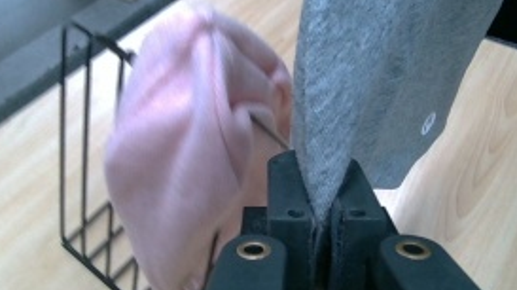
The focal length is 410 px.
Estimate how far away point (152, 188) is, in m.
0.210
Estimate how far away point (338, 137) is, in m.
0.093
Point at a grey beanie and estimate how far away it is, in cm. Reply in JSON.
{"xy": [396, 48], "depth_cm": 10.8}
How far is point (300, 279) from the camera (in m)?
0.082
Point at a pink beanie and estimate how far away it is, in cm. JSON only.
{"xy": [188, 152], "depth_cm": 19.2}
